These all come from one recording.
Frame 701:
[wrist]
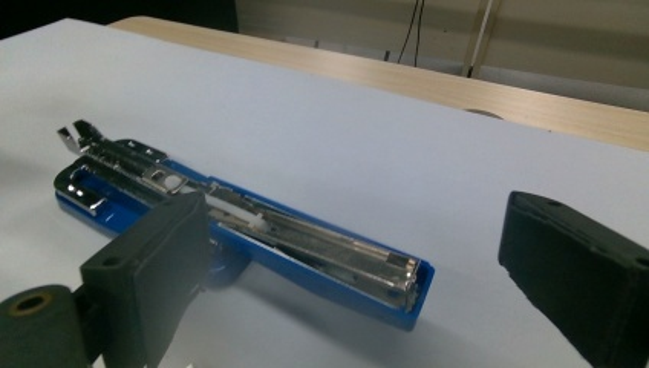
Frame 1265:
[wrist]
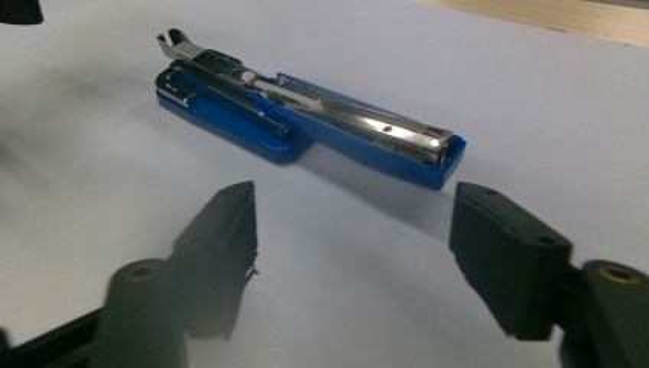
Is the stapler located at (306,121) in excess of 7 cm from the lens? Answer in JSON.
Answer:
{"value": true}
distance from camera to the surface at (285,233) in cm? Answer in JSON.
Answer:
{"value_cm": 16.2}
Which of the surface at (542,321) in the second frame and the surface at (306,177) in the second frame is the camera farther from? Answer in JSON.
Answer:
{"value": "surface at (306,177) in the second frame"}
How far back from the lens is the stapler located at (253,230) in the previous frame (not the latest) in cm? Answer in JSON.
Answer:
{"value_cm": 14.0}
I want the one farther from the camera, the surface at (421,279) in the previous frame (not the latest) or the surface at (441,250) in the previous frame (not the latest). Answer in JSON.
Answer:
{"value": "surface at (441,250) in the previous frame (not the latest)"}
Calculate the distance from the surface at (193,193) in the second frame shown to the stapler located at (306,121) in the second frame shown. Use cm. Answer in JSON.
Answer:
{"value_cm": 7.6}
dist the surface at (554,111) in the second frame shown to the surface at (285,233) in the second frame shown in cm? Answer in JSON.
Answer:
{"value_cm": 16.9}
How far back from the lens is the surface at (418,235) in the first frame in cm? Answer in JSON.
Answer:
{"value_cm": 17.4}
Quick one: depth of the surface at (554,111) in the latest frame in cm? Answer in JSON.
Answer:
{"value_cm": 19.1}
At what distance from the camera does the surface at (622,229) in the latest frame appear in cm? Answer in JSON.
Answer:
{"value_cm": 14.3}
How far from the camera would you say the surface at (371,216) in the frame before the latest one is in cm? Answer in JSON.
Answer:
{"value_cm": 18.4}
